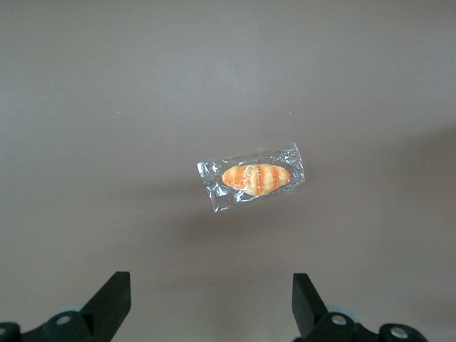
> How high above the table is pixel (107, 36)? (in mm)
0
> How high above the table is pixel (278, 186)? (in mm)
20
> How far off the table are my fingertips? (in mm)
408
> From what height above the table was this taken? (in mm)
557
